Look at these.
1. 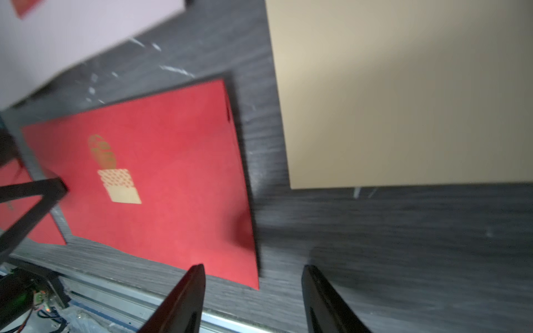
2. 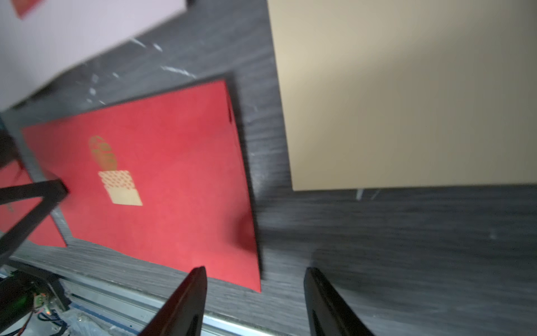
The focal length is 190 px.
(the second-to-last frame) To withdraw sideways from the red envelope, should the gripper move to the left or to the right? right
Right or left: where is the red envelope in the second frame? left
